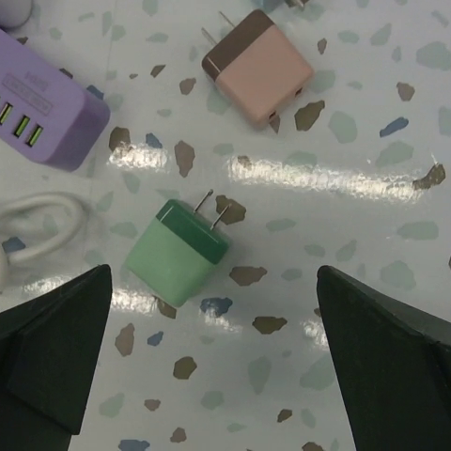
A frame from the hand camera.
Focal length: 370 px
Q1. If a robot wrongly reported which side of the purple power strip near (3,85) the green plug near (179,249) is on, what did it report, right or left?
A1. left

Q2. Sweeping your eyes across the image from left to right, which do you reach first, the green plug near (179,249) or the purple power strip near (3,85)?
A2. the purple power strip

